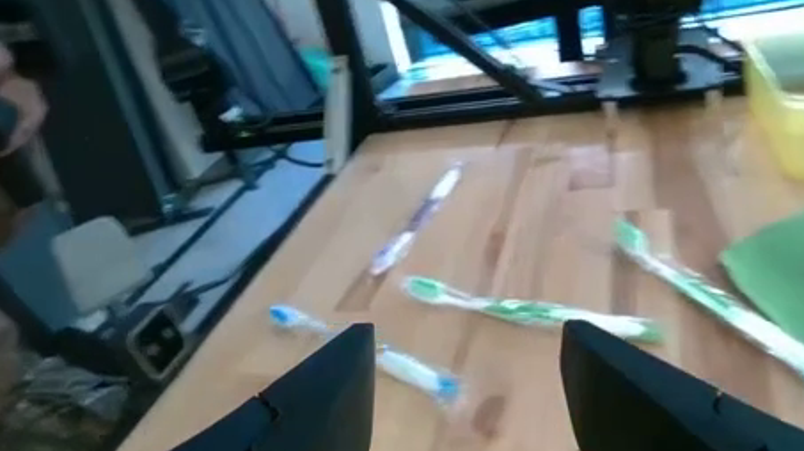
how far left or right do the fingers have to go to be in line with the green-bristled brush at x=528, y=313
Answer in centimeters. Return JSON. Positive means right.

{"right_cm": 6.2}

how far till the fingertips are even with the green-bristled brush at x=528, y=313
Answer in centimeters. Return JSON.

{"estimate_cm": 26.1}

